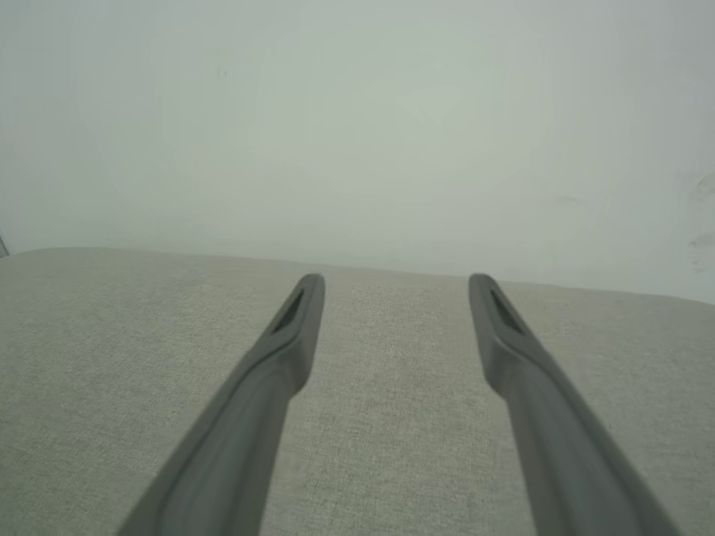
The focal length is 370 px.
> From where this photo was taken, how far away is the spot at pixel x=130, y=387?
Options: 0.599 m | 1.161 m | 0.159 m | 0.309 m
0.309 m
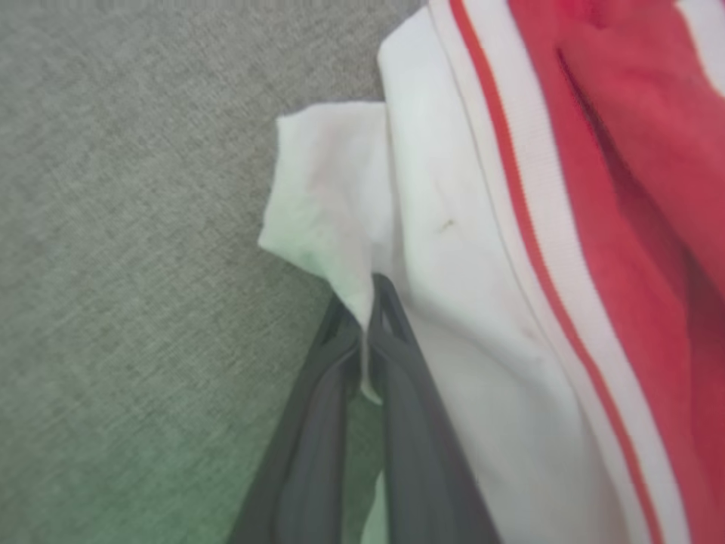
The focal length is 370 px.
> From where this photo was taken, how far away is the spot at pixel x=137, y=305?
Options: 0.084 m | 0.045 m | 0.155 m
0.084 m
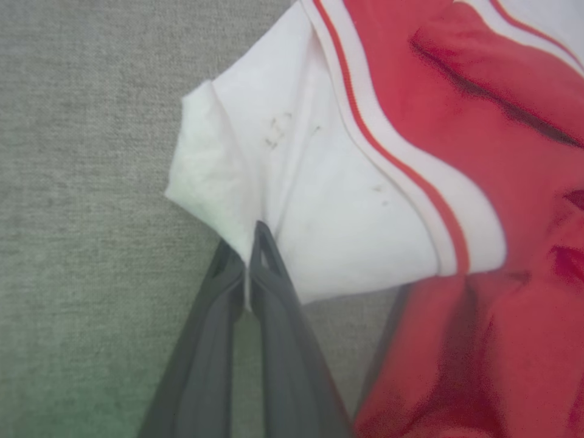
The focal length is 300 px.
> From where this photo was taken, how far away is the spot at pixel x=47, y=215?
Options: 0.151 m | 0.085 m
0.085 m
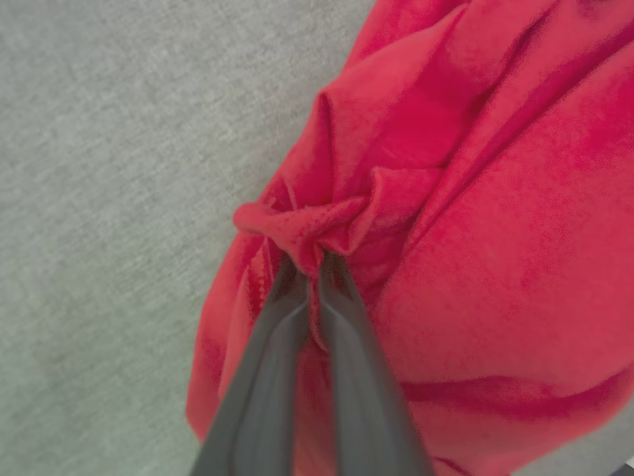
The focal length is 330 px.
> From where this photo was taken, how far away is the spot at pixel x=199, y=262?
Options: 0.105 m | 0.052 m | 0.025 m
0.105 m
